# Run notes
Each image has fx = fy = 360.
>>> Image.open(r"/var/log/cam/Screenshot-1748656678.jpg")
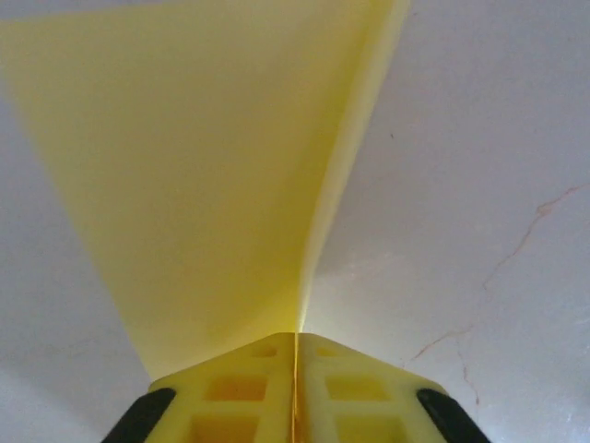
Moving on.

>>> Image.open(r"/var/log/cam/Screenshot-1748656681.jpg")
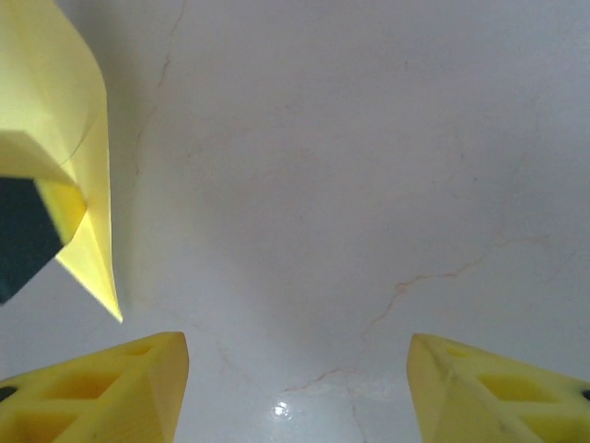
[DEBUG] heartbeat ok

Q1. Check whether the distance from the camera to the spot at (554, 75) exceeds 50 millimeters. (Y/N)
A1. Y.

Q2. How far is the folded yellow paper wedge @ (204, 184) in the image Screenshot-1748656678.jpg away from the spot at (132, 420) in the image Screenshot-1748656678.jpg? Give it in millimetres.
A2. 61

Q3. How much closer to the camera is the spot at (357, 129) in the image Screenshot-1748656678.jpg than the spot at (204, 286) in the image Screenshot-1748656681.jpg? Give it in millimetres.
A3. 102

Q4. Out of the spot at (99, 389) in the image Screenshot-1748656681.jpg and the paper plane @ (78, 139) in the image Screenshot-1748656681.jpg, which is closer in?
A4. spot at (99, 389) in the image Screenshot-1748656681.jpg

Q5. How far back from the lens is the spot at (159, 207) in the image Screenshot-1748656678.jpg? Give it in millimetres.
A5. 102

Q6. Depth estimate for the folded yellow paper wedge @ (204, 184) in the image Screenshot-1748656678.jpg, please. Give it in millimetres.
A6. 100

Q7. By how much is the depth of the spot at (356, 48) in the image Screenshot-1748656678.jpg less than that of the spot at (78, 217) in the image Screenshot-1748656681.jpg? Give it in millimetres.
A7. 113

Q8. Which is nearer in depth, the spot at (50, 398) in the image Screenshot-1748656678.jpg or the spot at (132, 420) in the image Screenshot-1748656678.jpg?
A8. spot at (132, 420) in the image Screenshot-1748656678.jpg

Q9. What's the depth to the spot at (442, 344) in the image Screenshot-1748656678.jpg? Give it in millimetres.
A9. 124

